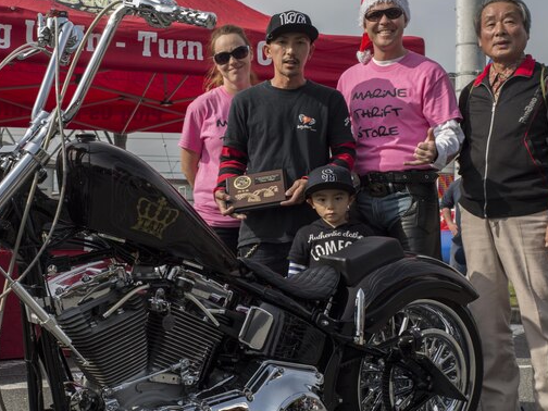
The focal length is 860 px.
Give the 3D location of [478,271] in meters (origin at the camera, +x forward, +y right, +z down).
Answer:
(3.77, 0.89, 0.29)

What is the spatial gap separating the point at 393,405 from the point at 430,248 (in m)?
0.72

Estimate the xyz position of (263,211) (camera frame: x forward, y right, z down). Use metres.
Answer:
(3.56, -0.04, 0.02)

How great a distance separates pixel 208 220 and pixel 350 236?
2.30 ft

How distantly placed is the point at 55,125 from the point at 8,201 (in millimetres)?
257

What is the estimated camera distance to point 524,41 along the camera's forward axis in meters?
3.70

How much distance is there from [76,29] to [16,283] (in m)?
0.75

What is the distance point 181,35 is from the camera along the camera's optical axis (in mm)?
6882

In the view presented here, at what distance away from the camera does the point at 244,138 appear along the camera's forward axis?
365cm

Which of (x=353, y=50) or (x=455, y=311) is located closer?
(x=455, y=311)

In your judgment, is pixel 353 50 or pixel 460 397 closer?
pixel 460 397

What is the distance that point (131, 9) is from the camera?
2.36 m

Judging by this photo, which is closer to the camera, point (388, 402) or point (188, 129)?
point (388, 402)

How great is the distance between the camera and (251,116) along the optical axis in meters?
3.61

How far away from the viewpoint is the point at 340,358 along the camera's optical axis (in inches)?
117

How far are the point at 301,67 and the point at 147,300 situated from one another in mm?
1500

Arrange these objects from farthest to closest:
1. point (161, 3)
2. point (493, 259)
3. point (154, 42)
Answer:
point (154, 42) → point (493, 259) → point (161, 3)

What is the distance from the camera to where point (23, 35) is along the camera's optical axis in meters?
6.30

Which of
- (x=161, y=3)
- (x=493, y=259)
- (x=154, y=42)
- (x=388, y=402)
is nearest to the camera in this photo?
(x=161, y=3)

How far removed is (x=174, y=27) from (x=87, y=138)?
14.8 feet

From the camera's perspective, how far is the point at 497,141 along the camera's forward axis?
3.67 meters

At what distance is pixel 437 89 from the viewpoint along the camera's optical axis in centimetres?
368

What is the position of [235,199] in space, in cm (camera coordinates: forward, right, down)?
(348, -16, -2)
